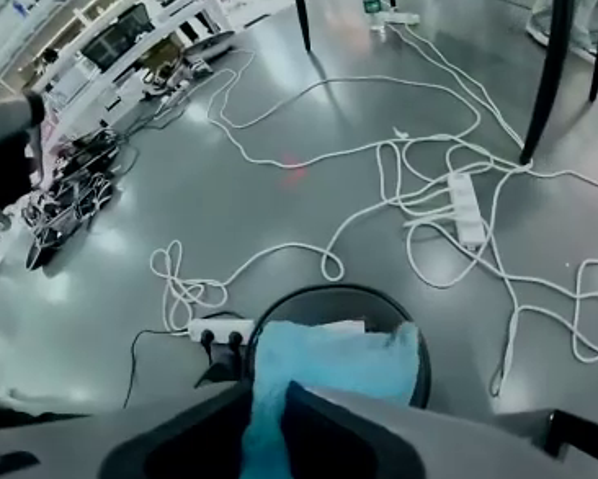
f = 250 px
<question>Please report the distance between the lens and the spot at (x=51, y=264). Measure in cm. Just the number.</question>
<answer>112.6</answer>
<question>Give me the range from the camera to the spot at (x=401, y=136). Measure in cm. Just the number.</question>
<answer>74.5</answer>
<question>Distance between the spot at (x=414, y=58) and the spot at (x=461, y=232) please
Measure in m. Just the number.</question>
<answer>0.856</answer>
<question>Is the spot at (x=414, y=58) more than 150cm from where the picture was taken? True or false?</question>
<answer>false</answer>
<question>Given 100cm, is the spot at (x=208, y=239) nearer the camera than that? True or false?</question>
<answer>true</answer>
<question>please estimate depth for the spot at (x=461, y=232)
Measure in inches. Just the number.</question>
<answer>21.8</answer>
